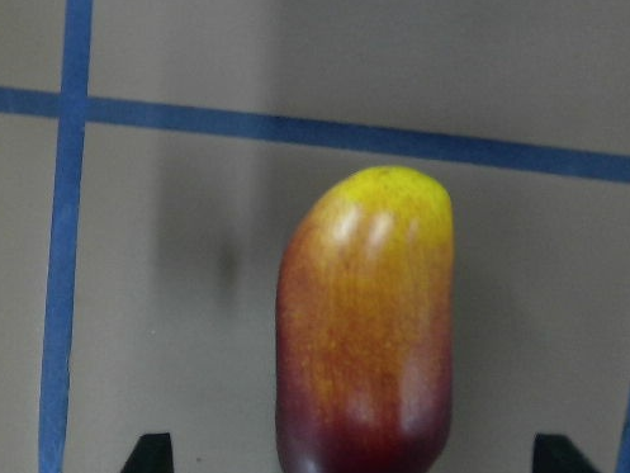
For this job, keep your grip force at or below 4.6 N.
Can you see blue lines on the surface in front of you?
Yes, you can.
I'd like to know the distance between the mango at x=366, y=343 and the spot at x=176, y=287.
~0.088 meters.
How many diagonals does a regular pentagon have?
A regular pentagon has five diagonals.
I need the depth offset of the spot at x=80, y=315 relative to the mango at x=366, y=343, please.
~0.054 meters.
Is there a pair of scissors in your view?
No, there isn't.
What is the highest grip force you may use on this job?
4.6 N
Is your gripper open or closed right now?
The gripper is open, with its two dark fingertips well apart.
